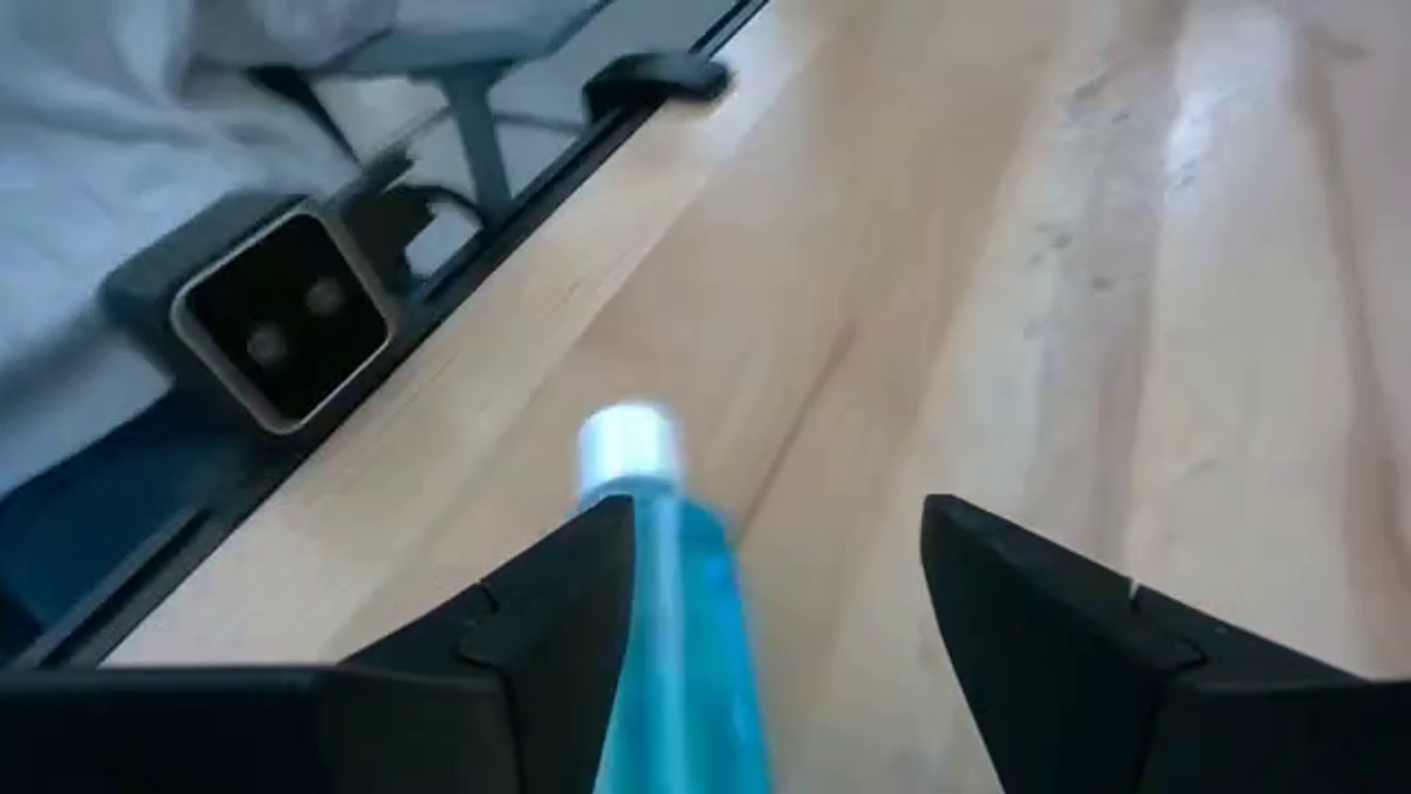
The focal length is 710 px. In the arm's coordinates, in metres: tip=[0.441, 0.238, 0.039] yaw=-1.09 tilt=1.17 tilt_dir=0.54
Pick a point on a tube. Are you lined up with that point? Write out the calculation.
Tube: pixel (671, 640)
Spot straight below the gripper: (790, 639)
Error right in the image ≈ -0.019 m
Error up in the image ≈ -0.007 m
Image right, in the arm's axes = (cos(yaw), sin(yaw)) = (cos(-1.09), sin(-1.09)) = (0.462, -0.887)
Image up, in the arm's axes = (-sin(yaw), cos(yaw)) = (0.887, 0.462)
Move = error right × image right + error up × image up = -0.019 × (0.462, -0.887) + (-0.007) × (0.887, 0.462) = (-0.015, 0.014) m
Target = tip + move = (0.441, 0.238) + (-0.015, 0.014) = (0.426, 0.252) m
Distance to move = √((-0.015)² + 0.014²) = 0.021 m
Lined up (within 0.02 m)? 0.021 ≥ 0.02, so no
